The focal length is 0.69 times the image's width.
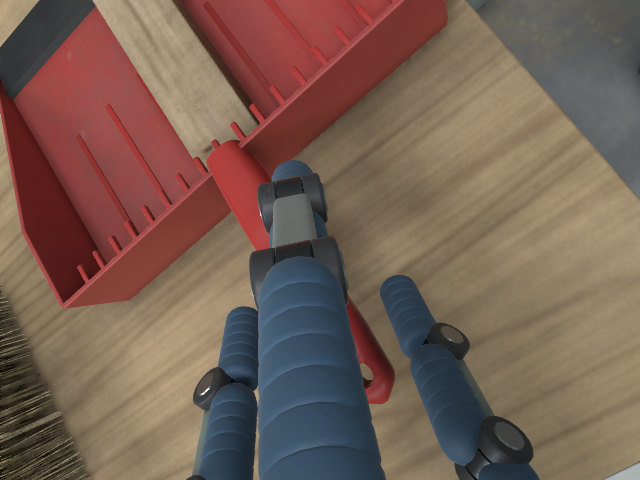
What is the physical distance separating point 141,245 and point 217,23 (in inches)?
5.42

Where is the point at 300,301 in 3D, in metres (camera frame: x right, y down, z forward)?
(-0.003, 0.010, 0.073)

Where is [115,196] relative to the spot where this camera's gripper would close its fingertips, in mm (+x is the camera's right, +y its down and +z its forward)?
(-127, -44, 108)

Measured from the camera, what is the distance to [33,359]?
307 millimetres

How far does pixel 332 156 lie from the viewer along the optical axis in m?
0.24

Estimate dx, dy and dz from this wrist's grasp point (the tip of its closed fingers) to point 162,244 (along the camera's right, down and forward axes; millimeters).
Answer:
(-83, -15, 67)

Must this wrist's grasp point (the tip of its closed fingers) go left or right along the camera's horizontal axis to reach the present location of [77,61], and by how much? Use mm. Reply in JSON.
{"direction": "left", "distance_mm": 159}

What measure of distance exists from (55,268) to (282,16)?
18.8 cm

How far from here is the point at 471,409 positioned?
12.8cm

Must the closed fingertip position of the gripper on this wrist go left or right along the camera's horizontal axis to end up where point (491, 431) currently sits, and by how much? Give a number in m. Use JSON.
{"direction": "right", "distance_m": 0.048}

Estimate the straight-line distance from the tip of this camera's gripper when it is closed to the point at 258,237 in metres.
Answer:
0.04

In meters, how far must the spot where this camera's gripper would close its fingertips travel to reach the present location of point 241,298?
0.09

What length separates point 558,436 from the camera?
0.20 m

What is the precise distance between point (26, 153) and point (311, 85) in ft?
0.69

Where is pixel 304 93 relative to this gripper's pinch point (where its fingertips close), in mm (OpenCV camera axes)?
(-5, -82, 23)

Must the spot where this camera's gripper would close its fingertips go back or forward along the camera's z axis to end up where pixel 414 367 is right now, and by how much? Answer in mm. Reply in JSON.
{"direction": "back", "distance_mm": 25}

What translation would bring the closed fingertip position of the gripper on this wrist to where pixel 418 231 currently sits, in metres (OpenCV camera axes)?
(0.052, -0.021, 0.051)

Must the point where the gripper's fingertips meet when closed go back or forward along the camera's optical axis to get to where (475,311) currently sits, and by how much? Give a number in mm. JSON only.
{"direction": "forward", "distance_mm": 41}

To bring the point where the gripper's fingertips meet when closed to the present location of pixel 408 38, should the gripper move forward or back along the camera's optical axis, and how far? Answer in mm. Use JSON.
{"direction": "forward", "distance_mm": 37}

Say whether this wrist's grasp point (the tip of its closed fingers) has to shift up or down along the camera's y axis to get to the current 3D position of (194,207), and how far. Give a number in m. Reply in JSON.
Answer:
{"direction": "up", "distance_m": 0.033}
